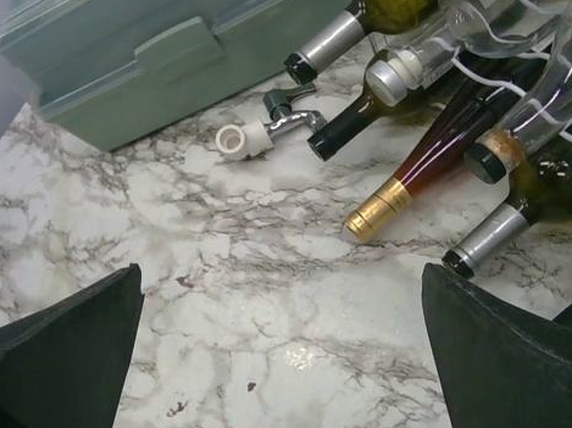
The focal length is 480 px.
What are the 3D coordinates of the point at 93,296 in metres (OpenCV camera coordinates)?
(-0.047, 0.020, 0.117)

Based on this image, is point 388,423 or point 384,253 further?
point 384,253

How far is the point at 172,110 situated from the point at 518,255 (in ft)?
1.494

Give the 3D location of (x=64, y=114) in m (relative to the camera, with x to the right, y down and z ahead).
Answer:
(-0.275, -0.124, 0.597)

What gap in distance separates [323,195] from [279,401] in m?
0.213

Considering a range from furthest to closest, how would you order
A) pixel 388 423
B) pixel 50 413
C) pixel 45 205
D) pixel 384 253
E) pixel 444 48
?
pixel 45 205
pixel 384 253
pixel 388 423
pixel 444 48
pixel 50 413

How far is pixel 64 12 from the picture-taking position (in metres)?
0.511

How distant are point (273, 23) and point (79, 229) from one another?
1.218ft

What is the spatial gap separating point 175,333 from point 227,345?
0.068 meters

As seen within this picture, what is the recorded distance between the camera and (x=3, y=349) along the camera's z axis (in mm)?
86

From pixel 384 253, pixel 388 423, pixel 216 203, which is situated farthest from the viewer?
pixel 216 203

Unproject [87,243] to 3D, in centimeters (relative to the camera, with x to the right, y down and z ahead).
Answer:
(-26.1, 3.8, 63.3)

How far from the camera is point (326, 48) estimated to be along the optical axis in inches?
15.49

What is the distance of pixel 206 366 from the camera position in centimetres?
48.1

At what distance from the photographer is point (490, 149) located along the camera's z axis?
0.297 meters

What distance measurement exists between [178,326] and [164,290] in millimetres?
50

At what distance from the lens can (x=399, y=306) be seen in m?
0.430

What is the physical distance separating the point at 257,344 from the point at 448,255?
20.4cm

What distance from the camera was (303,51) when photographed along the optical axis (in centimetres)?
39.6

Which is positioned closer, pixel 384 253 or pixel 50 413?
pixel 50 413

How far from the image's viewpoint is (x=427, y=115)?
50.9 centimetres

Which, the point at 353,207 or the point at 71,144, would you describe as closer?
the point at 353,207

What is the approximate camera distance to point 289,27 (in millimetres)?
561
